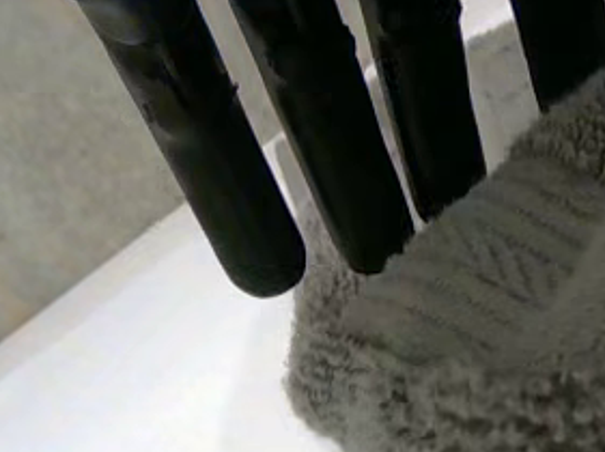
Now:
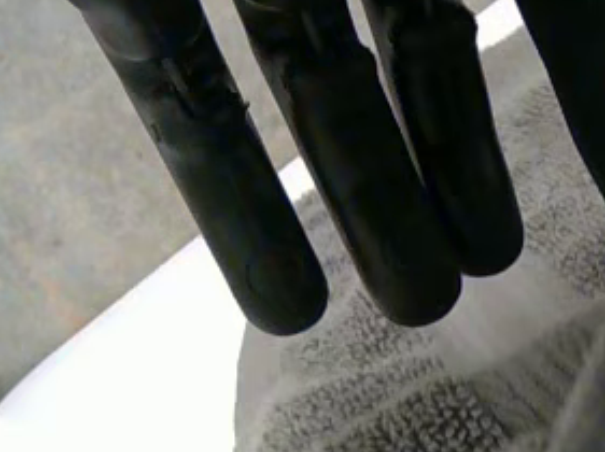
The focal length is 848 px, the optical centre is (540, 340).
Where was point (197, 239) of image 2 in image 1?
[144, 236]
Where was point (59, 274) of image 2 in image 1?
[1, 269]
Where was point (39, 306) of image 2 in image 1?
out of view
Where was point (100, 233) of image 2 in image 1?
[43, 229]
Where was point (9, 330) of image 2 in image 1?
out of view
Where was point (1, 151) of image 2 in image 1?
out of view
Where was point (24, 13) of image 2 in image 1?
out of view
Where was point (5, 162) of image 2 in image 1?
out of view
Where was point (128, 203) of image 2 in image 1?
[72, 200]
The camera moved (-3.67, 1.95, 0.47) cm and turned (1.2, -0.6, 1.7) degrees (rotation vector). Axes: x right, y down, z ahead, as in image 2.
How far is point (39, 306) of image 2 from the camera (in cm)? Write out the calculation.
Same point in image 1: out of view, so can't triangulate
Depth ≈ 60.1 cm
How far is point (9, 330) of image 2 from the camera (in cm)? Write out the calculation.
Same point in image 1: out of view, so can't triangulate
Depth ≈ 59.8 cm
